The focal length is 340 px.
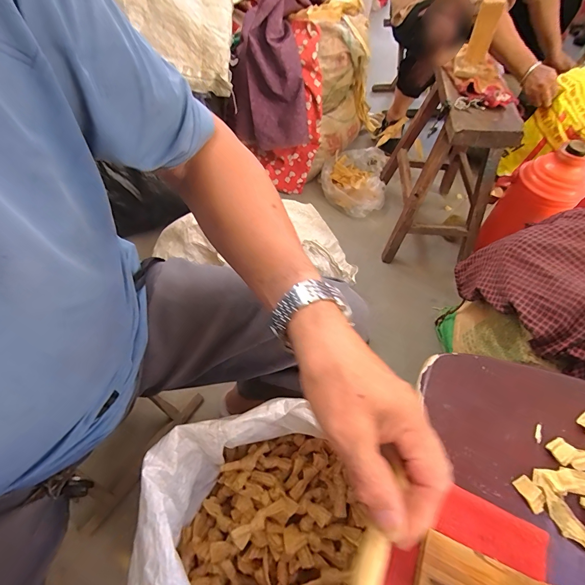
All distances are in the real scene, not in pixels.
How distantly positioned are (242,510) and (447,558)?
28.9cm

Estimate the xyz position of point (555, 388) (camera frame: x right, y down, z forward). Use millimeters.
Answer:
(290, 106, 376)

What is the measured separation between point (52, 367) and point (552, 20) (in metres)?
1.64

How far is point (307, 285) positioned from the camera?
0.815ft

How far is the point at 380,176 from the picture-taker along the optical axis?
1200mm

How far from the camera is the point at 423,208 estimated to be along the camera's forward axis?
1222 mm

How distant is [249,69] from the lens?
102.9 cm

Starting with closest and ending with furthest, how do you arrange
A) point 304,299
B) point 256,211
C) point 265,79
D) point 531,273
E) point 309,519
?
point 304,299 → point 256,211 → point 309,519 → point 531,273 → point 265,79

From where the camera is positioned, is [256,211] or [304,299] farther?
[256,211]

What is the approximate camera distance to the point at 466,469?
0.33m

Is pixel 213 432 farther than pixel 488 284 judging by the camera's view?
No

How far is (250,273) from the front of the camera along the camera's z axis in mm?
288

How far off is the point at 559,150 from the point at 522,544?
33.11 inches

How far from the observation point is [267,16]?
961mm

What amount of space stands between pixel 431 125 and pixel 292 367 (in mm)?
1487

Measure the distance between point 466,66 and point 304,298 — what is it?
2.954ft

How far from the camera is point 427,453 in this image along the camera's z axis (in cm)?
20.5

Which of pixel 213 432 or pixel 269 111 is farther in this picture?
pixel 269 111

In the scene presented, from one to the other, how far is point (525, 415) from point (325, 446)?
26.2cm

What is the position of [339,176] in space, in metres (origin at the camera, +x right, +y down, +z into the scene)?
(0.168, -0.410, 1.209)

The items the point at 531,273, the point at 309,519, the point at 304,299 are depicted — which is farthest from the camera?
the point at 531,273

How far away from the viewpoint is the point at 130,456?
0.71 metres

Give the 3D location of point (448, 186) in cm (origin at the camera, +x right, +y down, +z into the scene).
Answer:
(54.6, -37.3, 119.4)
